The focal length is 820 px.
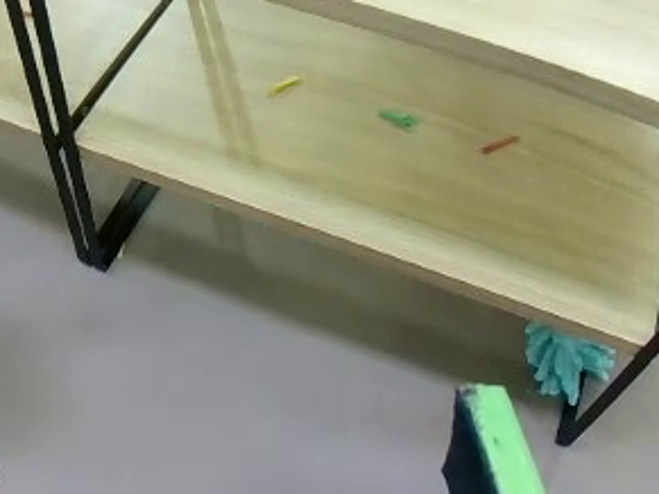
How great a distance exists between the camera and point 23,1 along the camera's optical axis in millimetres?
425

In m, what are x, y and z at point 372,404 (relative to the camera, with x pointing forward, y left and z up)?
(0.616, -0.034, -0.119)

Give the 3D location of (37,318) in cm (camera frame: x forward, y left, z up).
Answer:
(62.5, 23.1, -5.9)

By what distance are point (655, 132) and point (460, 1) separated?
0.277 m

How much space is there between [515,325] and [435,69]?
0.718ft

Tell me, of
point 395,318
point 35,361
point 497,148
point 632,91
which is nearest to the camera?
point 632,91

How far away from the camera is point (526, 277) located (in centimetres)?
49.7

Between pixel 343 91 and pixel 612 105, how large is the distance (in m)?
0.251

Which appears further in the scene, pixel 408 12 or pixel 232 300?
pixel 232 300

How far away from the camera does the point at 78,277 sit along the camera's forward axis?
650 millimetres

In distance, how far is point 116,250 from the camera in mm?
664

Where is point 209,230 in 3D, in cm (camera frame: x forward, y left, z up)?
(68.6, 10.1, 1.4)

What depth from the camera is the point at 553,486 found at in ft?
1.939

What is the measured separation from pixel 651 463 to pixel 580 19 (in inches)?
15.37

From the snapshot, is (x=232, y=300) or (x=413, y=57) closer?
(x=413, y=57)

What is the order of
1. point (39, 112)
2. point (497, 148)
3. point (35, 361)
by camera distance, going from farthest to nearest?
1. point (35, 361)
2. point (497, 148)
3. point (39, 112)

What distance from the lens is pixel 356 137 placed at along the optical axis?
546mm

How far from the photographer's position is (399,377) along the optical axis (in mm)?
629

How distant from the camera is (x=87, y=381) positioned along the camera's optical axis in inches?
23.74

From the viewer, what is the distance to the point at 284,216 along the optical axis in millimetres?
507

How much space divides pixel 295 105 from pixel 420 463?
275mm

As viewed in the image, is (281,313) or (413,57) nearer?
(413,57)

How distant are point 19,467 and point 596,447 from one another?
43.8cm
